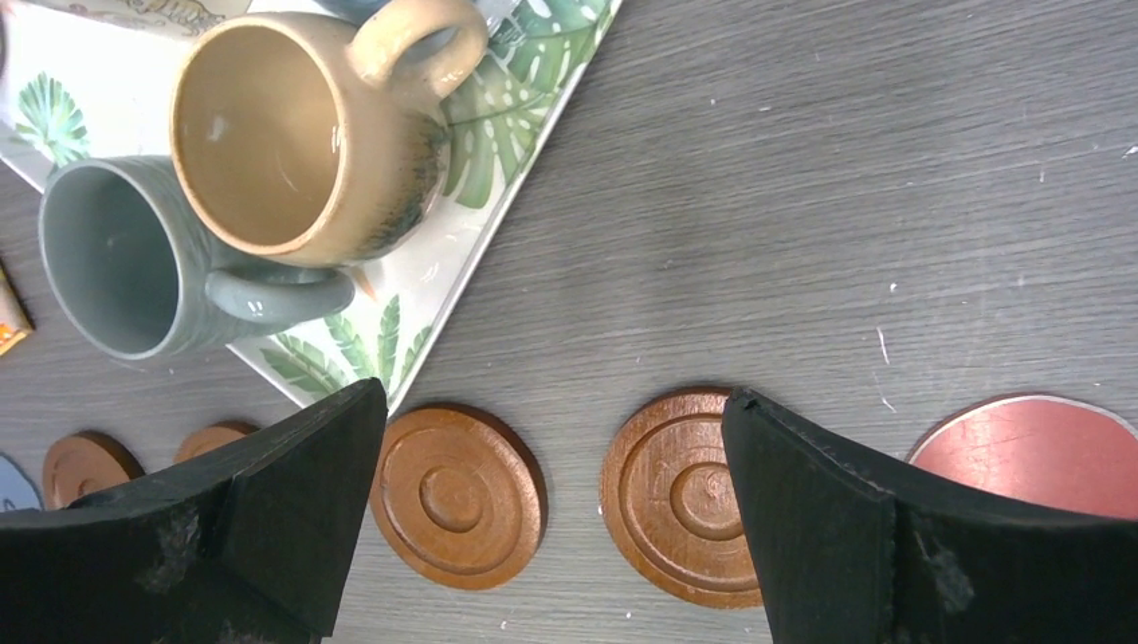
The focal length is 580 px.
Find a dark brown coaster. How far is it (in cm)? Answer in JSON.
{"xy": [670, 509], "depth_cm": 28.2}
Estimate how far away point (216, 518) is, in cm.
7.8
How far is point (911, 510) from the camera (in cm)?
7.1
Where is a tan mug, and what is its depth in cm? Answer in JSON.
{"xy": [310, 140], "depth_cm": 26.6}
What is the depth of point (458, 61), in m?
0.24
